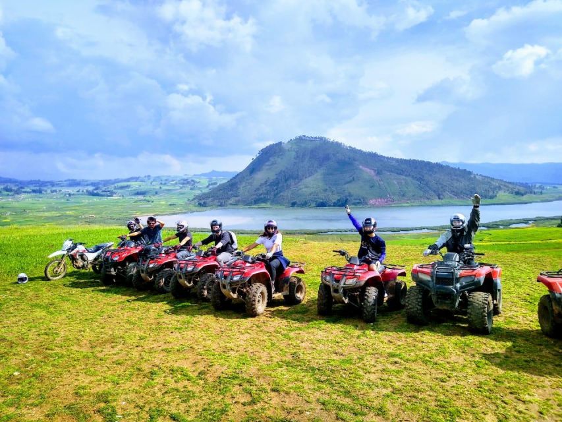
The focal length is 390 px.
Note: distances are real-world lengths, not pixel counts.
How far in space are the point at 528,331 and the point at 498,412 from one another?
3990 mm

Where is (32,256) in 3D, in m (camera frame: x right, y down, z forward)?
(-12.99, 2.36, 20.58)

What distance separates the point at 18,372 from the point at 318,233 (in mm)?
59941

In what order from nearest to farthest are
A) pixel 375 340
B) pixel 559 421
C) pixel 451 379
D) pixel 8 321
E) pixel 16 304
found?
pixel 559 421 → pixel 451 379 → pixel 375 340 → pixel 8 321 → pixel 16 304

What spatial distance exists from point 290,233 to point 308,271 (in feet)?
158

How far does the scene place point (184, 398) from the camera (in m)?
5.69

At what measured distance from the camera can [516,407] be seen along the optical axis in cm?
530

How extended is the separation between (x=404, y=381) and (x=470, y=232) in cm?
478

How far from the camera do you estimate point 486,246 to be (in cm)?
3098

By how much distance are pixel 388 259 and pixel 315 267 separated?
4389mm

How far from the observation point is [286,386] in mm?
6016

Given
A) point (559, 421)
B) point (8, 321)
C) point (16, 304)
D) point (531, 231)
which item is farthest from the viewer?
point (531, 231)

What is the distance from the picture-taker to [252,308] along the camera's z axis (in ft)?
31.7

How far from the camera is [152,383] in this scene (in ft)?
20.3

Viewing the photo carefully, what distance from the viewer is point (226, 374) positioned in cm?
646

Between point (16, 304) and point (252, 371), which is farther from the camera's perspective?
point (16, 304)

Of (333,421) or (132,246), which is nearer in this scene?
(333,421)

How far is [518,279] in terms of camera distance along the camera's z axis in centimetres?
1413

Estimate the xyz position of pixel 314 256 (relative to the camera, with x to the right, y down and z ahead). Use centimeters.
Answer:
(175, 238, 2047)

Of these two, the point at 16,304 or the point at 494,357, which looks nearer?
the point at 494,357

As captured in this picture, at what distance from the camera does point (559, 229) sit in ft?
145

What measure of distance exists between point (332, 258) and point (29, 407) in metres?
15.7

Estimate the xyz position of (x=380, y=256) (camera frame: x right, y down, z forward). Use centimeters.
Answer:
(253, 115, 1002)
